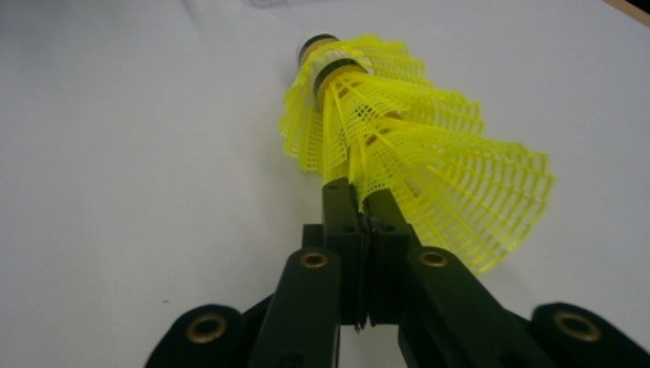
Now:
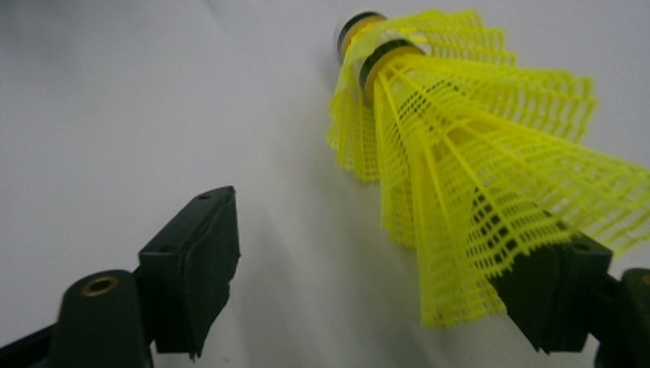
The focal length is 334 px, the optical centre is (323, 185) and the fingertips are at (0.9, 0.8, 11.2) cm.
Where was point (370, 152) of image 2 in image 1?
[313, 149]
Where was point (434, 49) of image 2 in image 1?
[376, 72]
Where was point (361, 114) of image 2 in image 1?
[310, 117]
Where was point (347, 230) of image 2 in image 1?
[287, 207]
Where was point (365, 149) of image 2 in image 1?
[310, 146]
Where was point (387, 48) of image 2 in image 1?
[338, 64]
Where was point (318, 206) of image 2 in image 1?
[264, 185]
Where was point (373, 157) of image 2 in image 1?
[315, 152]
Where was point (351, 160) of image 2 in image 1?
[296, 151]
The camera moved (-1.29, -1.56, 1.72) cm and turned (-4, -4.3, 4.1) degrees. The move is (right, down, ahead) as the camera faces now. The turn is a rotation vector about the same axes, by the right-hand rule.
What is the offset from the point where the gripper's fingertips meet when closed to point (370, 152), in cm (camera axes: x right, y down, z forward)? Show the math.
Same point in image 1: (313, 149)
Lens distortion: small
With the camera's turn undone = (313, 149) rotated by (4, 4.3, -4.1) degrees = (335, 125)
Shift in x = 335 - 370 = -35 px
Pixels from centre = 335 - 323 = 12 px
Depth = (focal length * move right - pixels from centre * move ahead) / shift = (334 * (-1.29) - 12 * 1.72) / (-35) = (-430.86 - 20.64) / (-35) = -451.5 / (-35) = 12.9 cm
Right of the camera = (x - centre x) * depth / focal length = (370 - 323) * 12.9 / 334 = 1.8 cm
Down from the camera = (y - centre y) * depth / focal length = (152 - 185) * 12.9 / 334 = -1.3 cm
From the fingertips = (right, down, depth) - fingertips = (1.8, -1.3, 12.9) - (0.9, 0.8, 11.2) = (0.9, -2.1, 1.7) cm
Would the fingertips close on that exact spot? no
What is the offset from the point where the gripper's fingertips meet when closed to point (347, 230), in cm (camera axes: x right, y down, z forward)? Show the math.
Same point in image 1: (287, 207)
Lens distortion: small
With the camera's turn undone = (287, 207) rotated by (4, 4.3, -4.1) degrees = (313, 185)
Shift in y = 185 - 230 = -45 px
Pixels from centre = 185 - 185 = 0 px
Depth = (focal length * move down - pixels from centre * move ahead) / shift = (334 * (-1.56) - 0 * 1.72) / (-45) = (-521.04 - 0) / (-45) = -521.04 / (-45) = 11.6 cm
Right of the camera = (x - centre x) * depth / focal length = (347 - 323) * 11.6 / 334 = 0.8 cm
Down from the camera = (y - centre y) * depth / focal length = (230 - 185) * 11.6 / 334 = 1.6 cm
From the fingertips = (right, down, depth) - fingertips = (0.8, 1.6, 11.6) - (0.9, 0.8, 11.2) = (-0.1, 0.8, 0.4) cm
Would the fingertips close on that exact spot? yes
